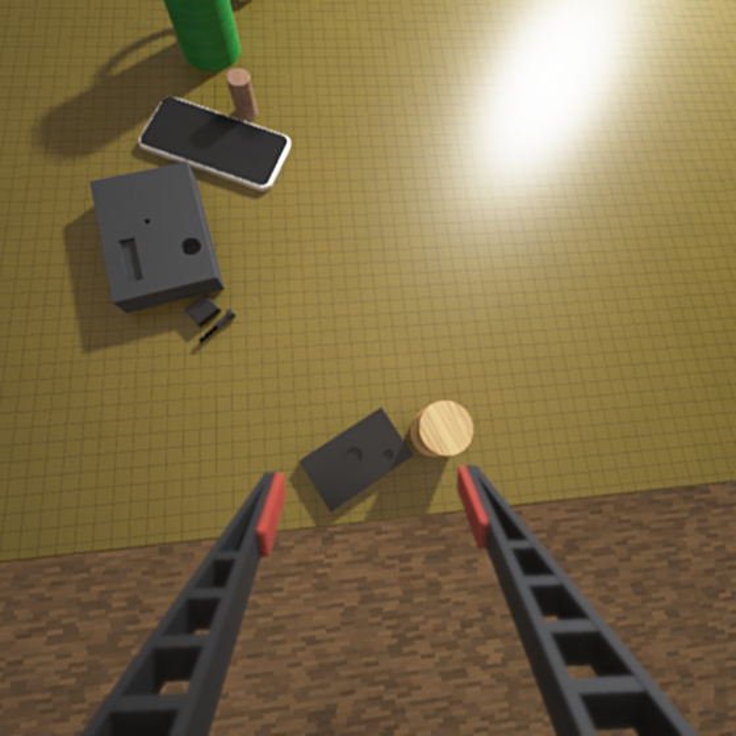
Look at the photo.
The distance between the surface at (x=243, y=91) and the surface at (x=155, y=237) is 18.9cm.
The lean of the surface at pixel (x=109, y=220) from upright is 90°.
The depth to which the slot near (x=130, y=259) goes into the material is 0.5cm.
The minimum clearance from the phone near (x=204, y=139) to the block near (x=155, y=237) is 1.1cm.
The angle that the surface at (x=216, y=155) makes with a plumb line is 90°.
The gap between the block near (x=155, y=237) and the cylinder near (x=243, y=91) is 9.3cm.
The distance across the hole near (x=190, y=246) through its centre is 2.0cm.
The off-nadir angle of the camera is 14°.
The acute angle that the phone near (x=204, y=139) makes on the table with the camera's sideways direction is 19°.
